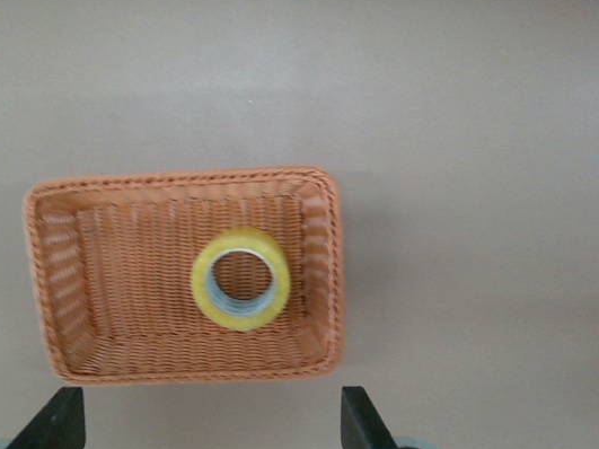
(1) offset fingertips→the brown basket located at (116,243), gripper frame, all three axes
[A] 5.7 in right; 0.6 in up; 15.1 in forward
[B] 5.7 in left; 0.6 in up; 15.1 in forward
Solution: B
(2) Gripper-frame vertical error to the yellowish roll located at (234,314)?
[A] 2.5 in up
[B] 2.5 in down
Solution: B
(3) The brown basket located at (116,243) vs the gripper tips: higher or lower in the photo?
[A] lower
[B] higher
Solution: B
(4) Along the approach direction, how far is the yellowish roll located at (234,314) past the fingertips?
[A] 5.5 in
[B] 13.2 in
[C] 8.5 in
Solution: B
